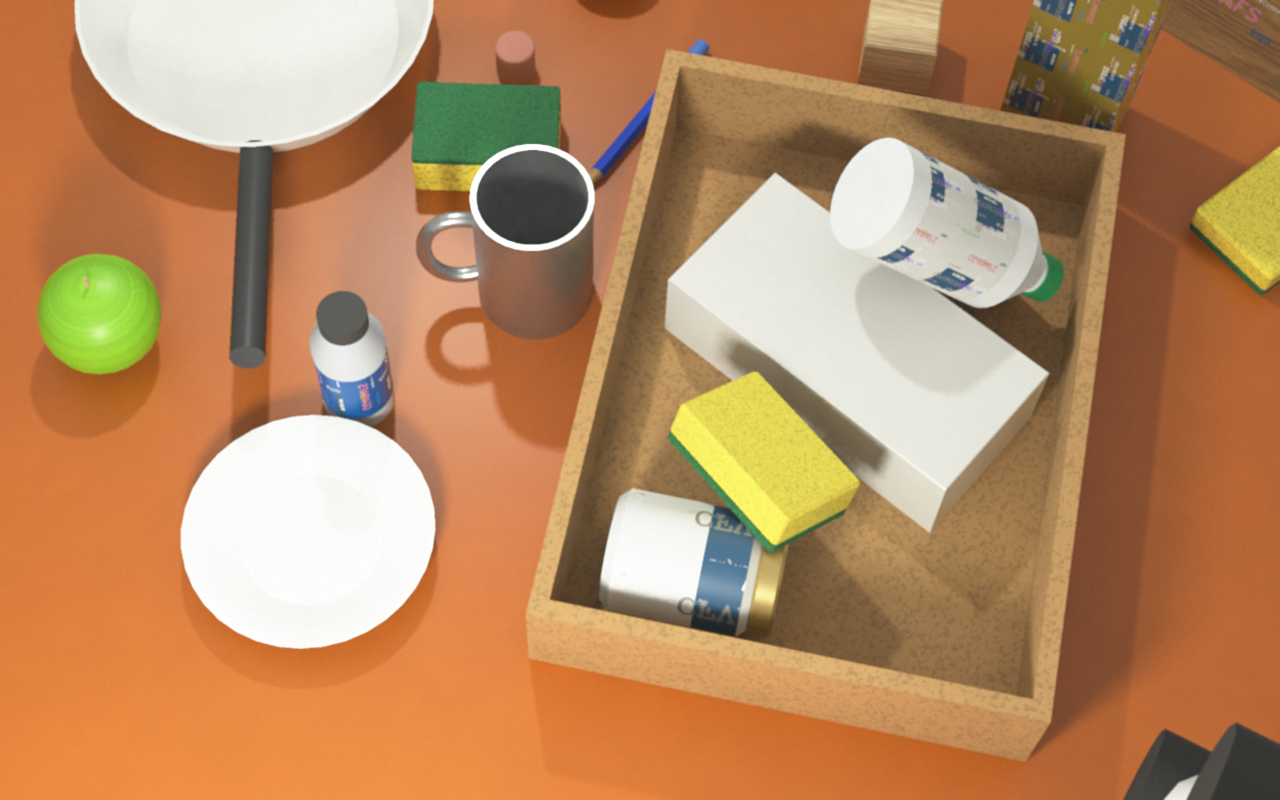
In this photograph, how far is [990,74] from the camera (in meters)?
1.470

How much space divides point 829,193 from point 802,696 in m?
0.364

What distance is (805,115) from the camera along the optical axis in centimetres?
139.5

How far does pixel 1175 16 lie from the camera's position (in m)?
2.669

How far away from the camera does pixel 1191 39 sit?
2.654 metres

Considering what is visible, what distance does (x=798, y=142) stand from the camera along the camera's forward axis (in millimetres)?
1425

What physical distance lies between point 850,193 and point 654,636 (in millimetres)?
292

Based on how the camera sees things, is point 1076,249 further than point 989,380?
Yes

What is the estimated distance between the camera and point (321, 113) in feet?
4.714

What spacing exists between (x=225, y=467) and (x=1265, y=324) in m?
0.674

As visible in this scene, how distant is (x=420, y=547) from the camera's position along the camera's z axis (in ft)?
4.207

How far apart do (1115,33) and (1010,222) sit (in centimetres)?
14.4

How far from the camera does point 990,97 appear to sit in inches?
57.52

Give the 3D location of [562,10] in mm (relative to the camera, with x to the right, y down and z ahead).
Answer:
(-54, -272, 1485)

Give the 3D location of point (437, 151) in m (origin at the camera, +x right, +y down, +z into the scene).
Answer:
(-0.132, -0.162, 1.385)

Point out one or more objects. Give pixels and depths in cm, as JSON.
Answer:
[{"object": "cylinder", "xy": [515, 57], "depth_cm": 143.3}, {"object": "jar", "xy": [689, 566], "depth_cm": 122.1}]

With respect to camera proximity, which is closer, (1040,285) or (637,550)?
(637,550)
